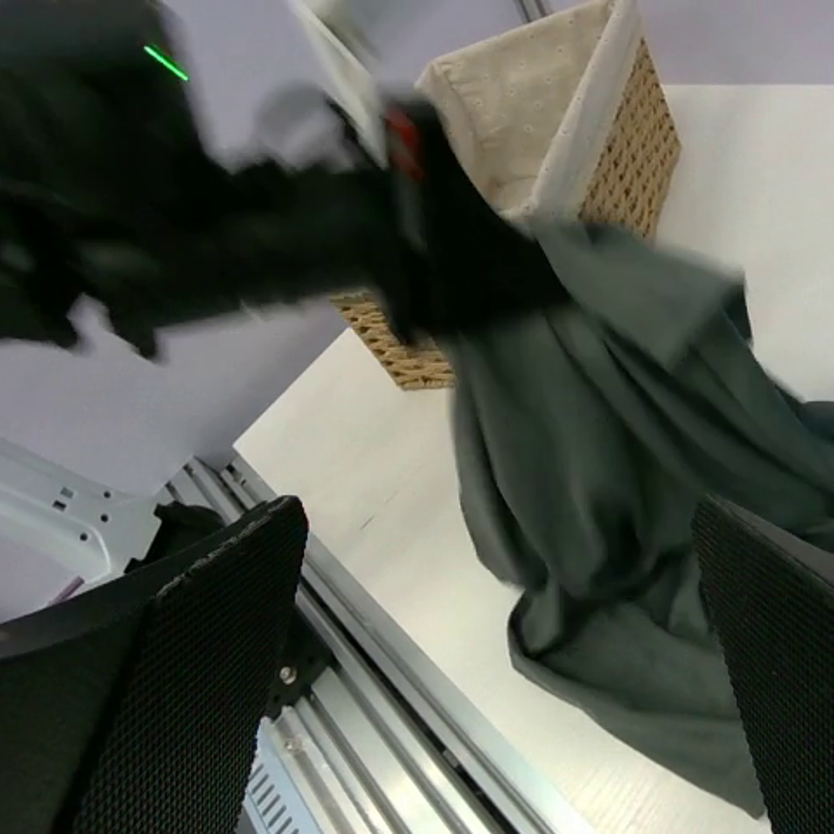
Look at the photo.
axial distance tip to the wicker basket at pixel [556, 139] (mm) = 427
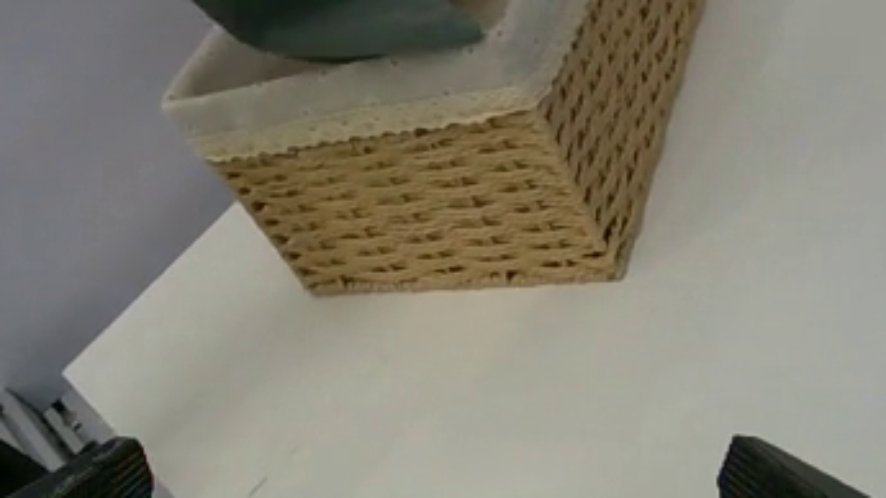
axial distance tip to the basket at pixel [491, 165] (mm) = 357
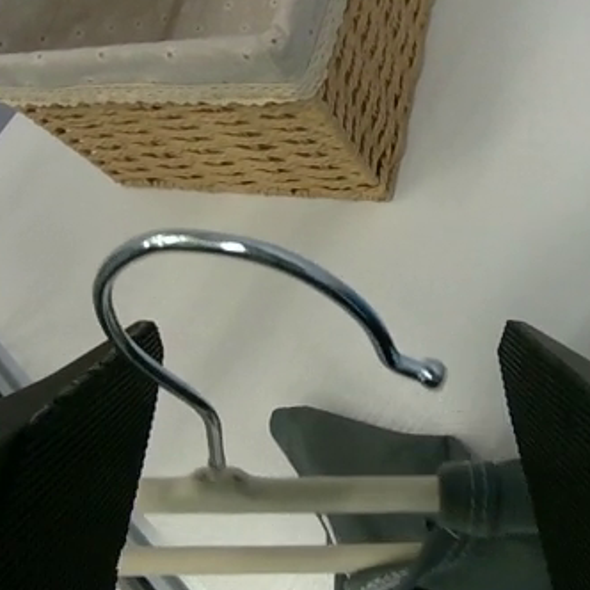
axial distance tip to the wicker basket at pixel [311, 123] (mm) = 236
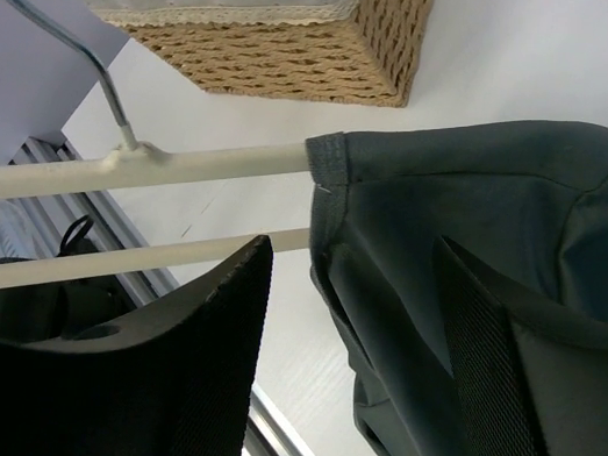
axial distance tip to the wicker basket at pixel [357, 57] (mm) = 224
